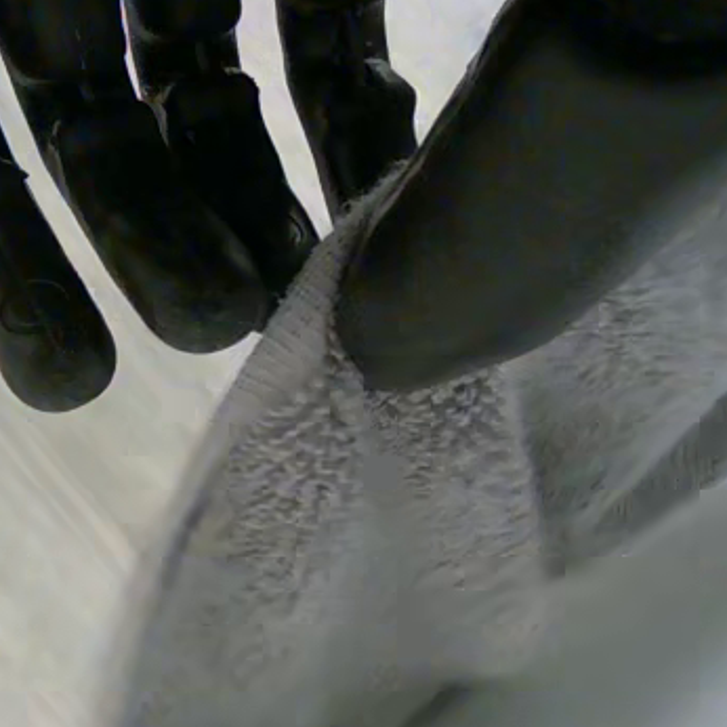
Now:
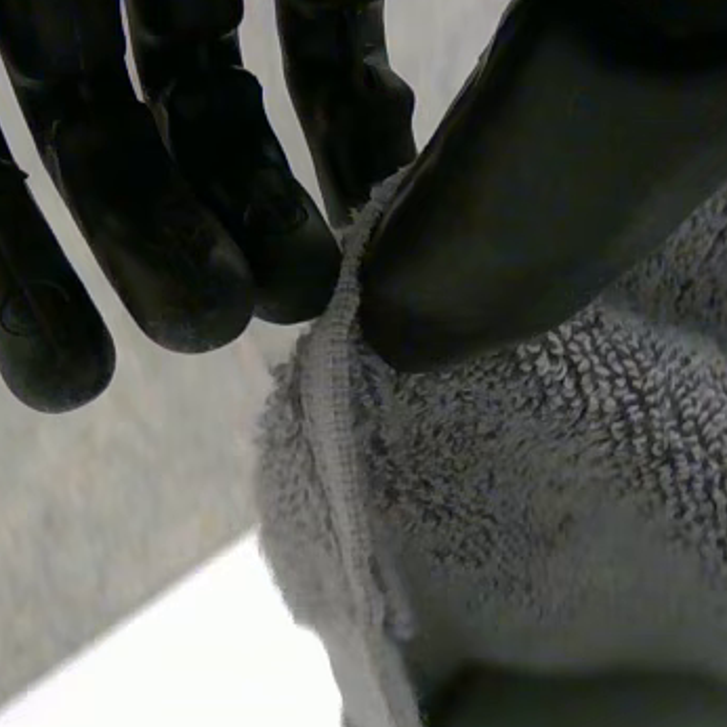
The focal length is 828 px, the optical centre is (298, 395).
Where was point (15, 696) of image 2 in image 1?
out of view
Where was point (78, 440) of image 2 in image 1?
out of view
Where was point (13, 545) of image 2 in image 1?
out of view
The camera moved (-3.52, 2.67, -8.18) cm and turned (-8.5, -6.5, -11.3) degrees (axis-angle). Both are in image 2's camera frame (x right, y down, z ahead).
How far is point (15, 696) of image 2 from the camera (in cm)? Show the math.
In image 1: out of view, so can't triangulate
Depth by eye ≈ 61.4 cm
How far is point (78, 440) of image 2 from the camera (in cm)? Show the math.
In image 1: out of view, so can't triangulate
Depth by eye ≈ 63.6 cm
